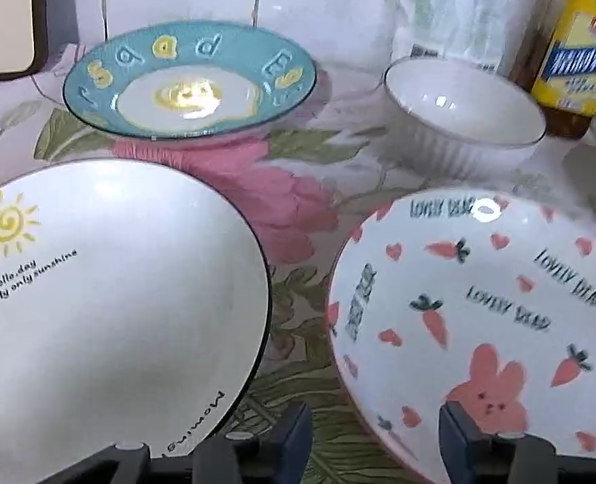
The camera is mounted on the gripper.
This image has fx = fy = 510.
please estimate depth for point <221, 283>
Answer: 25.1 centimetres
What's the camera's distance to point <426, 218>?
Answer: 30.3 centimetres
Estimate depth: point <492, 366>.
Answer: 26.4 centimetres
Can you tell me which is farther away, point <170, 342> or point <495, 122>?
Answer: Point <495, 122>
How far away from the viewer does point <588, 127> sit?
Answer: 45.1 centimetres
